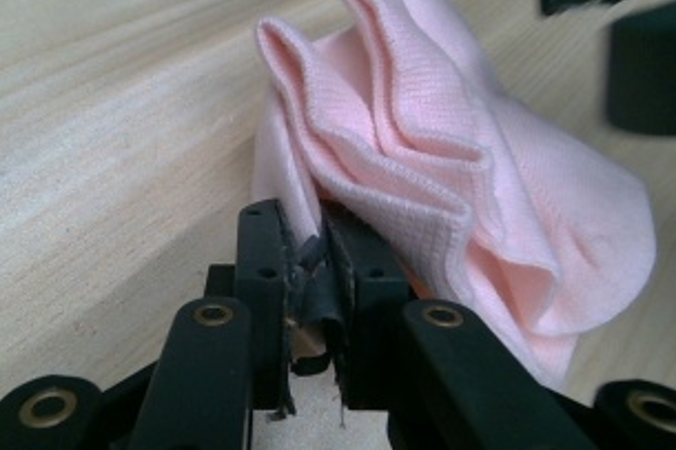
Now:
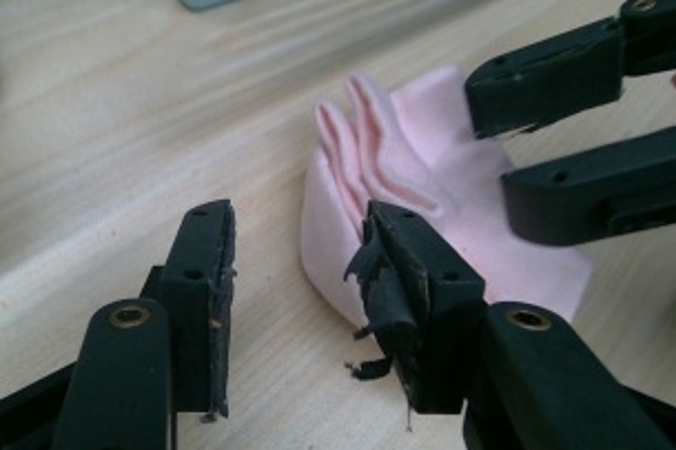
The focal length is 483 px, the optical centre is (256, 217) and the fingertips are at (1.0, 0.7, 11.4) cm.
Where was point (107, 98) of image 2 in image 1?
out of view
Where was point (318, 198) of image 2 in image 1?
[272, 165]
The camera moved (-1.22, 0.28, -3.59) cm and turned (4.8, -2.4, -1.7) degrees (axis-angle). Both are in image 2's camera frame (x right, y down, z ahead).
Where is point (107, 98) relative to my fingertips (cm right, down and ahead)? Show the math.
Same point in image 1: out of view, so can't triangulate
Depth by eye ≈ 15.5 cm
Right of the camera = (x - centre x) * depth / focal length = (107 - 256) * 15.5 / 483 = -4.8 cm
Down from the camera = (y - centre y) * depth / focal length = (98 - 217) * 15.5 / 483 = -3.8 cm
From the fingertips = (right, down, depth) - fingertips = (-4.8, -3.8, 15.5) - (1.0, 0.7, 11.4) = (-5.8, -4.5, 4.1) cm
Would closing now pinch that exact spot? no
